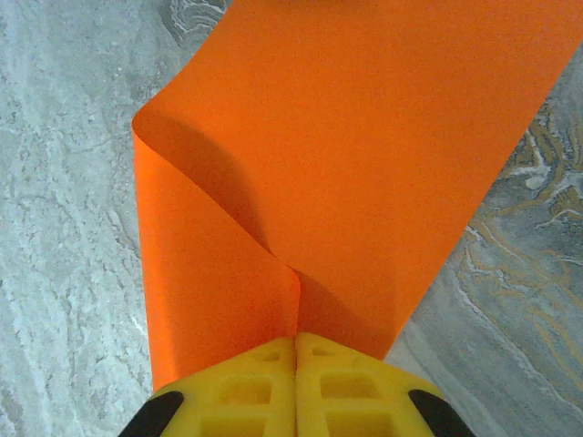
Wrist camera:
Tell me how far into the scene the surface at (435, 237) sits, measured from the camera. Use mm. Looks like 93 millimeters.
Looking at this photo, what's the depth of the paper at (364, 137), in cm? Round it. 10 centimeters or so.
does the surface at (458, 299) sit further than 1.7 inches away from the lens Yes
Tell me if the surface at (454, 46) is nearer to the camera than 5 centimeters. No
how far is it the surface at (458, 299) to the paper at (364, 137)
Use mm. The distance is about 50 millimeters.
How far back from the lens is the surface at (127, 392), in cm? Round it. The surface at (127, 392) sits about 10 centimeters away.
